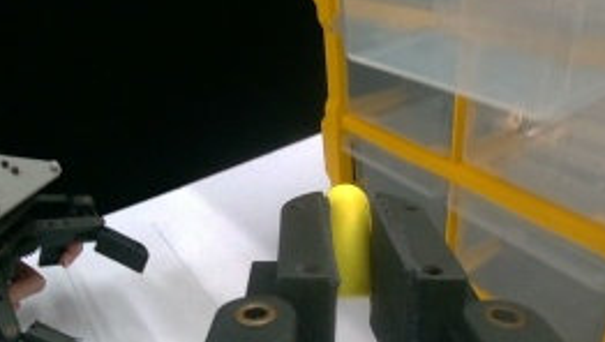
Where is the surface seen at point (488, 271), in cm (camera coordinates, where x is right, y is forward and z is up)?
(13.0, 34.6, -7.0)

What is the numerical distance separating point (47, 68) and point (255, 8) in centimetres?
54.6

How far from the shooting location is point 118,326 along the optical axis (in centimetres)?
40.0

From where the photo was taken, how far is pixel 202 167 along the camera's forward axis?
1506mm

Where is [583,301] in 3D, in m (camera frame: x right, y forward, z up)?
(0.163, 0.285, -0.076)

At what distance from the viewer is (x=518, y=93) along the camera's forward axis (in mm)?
172

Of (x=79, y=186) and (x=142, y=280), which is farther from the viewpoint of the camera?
(x=79, y=186)

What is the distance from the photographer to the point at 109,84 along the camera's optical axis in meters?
1.264

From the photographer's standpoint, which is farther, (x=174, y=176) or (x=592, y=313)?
(x=174, y=176)

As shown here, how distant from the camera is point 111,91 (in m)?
1.274

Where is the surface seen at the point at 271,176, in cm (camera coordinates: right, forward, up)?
(-3.6, 58.4, -0.8)

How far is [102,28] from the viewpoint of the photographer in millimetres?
1202

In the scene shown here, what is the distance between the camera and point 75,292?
443 millimetres

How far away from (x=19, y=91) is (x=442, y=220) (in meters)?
1.111

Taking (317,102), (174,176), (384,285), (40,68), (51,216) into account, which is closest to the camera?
(384,285)

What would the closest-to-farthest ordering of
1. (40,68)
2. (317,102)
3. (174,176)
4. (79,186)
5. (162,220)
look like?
(162,220) < (40,68) < (79,186) < (174,176) < (317,102)

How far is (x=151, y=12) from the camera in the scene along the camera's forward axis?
1248 mm

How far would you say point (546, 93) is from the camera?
0.539ft

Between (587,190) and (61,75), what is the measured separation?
3.931 feet

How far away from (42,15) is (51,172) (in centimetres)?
95.5

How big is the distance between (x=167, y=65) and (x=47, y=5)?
302mm

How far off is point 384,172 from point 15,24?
103.1 centimetres

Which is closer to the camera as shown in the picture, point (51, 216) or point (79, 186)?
point (51, 216)
